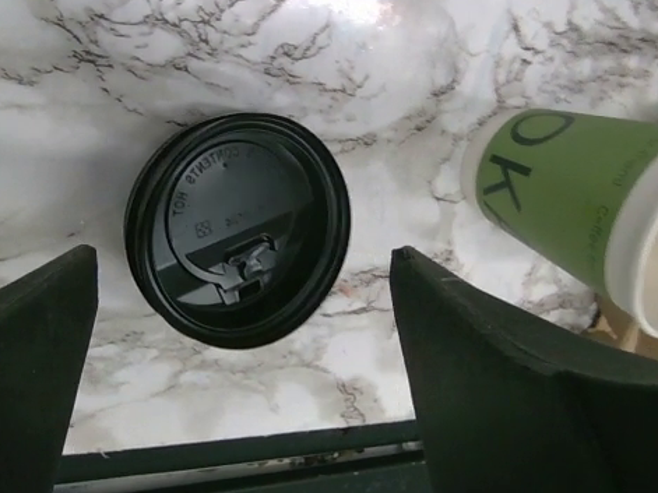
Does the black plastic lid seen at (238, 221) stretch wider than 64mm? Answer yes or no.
yes
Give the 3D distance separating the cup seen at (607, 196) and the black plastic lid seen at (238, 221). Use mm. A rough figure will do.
146mm
